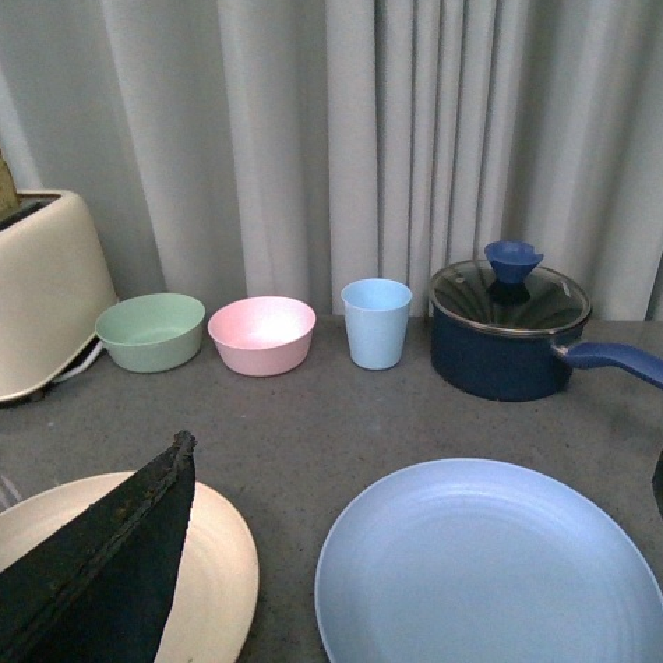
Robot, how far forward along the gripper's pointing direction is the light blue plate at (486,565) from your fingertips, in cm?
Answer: 18.5 centimeters ahead.
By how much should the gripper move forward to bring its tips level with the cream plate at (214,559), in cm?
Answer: Close to 17.8 centimeters.
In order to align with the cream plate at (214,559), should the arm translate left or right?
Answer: left
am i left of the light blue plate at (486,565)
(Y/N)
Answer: Y
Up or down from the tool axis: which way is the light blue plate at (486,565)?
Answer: Shift down.
